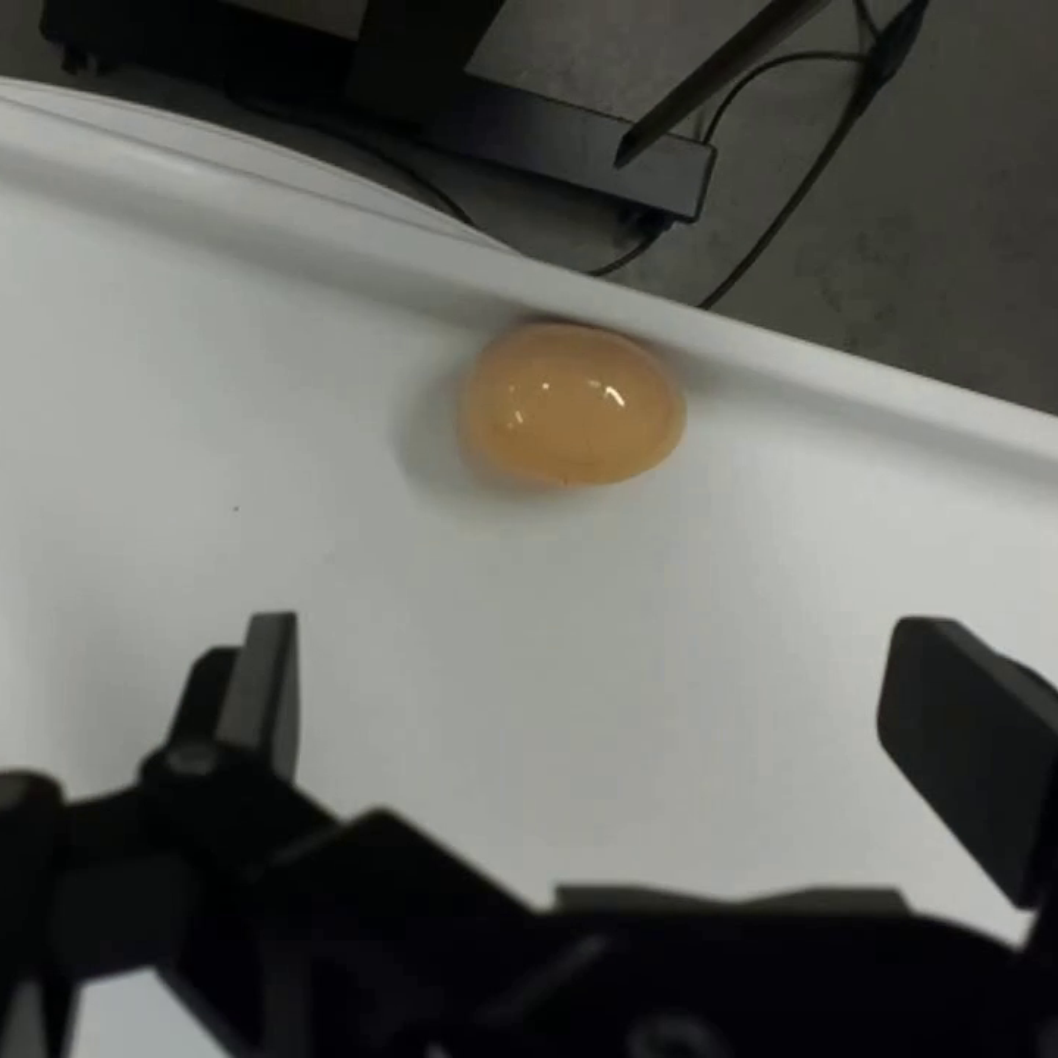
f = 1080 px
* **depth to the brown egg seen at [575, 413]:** 30.5 centimeters.
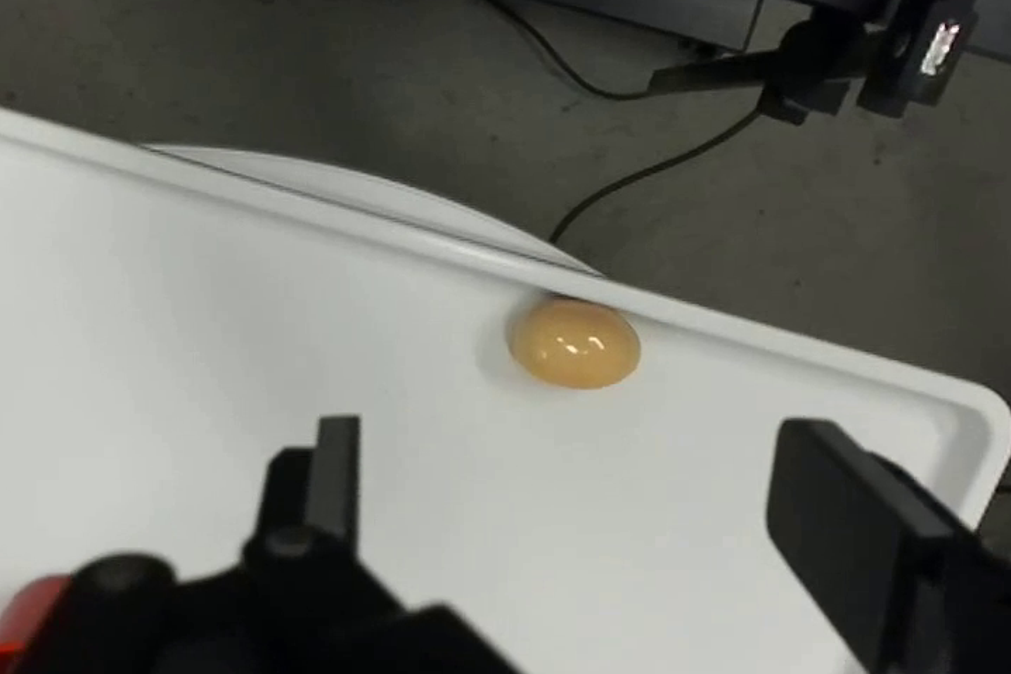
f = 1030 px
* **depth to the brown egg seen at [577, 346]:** 52.0 centimeters.
